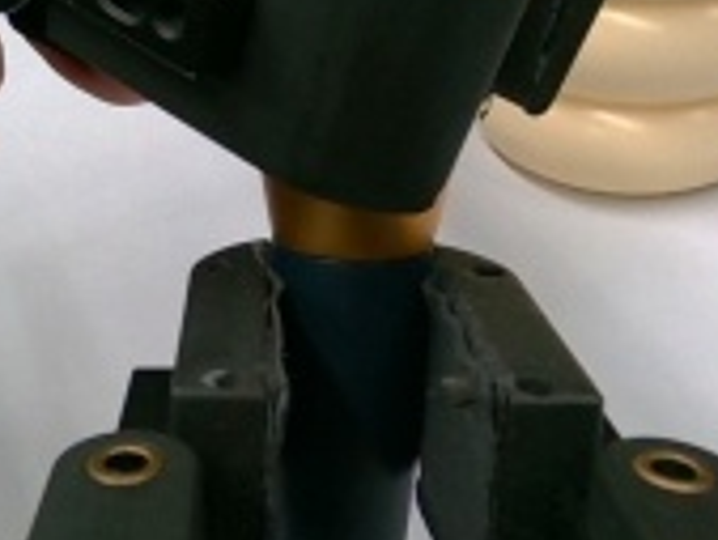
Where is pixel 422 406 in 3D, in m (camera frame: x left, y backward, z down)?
(-0.006, -0.087, 0.013)

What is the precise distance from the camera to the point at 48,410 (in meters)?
0.246

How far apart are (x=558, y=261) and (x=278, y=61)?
0.698ft

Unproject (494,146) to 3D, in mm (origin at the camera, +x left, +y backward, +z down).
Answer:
(-43, -307, -40)

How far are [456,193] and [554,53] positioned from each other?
197 millimetres

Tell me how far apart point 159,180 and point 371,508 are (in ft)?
0.801

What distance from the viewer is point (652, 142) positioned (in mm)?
271

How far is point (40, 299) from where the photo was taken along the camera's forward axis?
0.276 meters

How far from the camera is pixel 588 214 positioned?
287 millimetres

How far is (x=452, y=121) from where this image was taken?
75 mm

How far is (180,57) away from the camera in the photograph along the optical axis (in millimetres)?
71

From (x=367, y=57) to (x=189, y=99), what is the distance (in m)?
0.018

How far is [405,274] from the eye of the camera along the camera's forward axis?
3.20 inches

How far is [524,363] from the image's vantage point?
7.1cm

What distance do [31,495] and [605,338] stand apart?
154 millimetres

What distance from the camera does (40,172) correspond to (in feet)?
1.062

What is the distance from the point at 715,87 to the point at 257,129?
217 mm

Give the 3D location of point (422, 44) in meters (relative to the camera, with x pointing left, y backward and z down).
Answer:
(-0.004, -0.068, -0.017)
